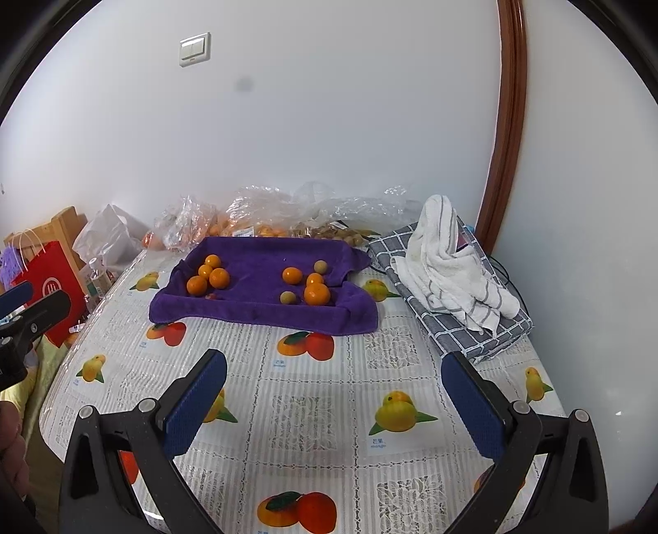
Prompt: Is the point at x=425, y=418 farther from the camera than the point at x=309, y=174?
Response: No.

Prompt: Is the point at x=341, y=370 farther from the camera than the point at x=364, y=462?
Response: Yes.

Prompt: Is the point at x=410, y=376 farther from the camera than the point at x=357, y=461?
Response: Yes.

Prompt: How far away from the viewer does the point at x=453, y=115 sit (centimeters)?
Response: 47.6 cm.

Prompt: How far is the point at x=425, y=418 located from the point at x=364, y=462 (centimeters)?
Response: 9.5 cm.

